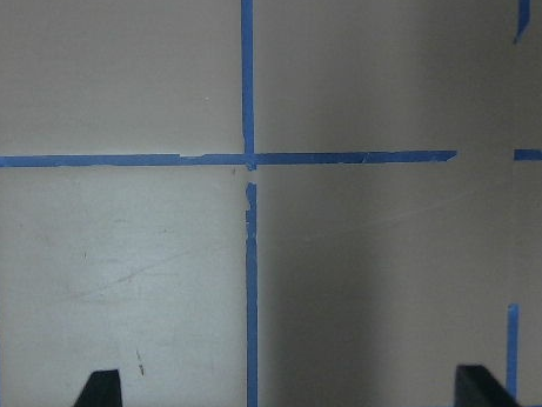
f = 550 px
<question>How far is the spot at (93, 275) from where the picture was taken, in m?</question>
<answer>Around 0.50 m.</answer>
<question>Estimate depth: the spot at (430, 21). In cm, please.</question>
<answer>Around 48 cm.</answer>
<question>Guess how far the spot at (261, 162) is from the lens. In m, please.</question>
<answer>Around 0.49 m.</answer>
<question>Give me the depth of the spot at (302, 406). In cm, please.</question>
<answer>Around 52 cm.</answer>
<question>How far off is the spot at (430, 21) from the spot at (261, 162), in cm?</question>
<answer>Around 19 cm.</answer>
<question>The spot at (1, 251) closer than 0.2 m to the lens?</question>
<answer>No.</answer>
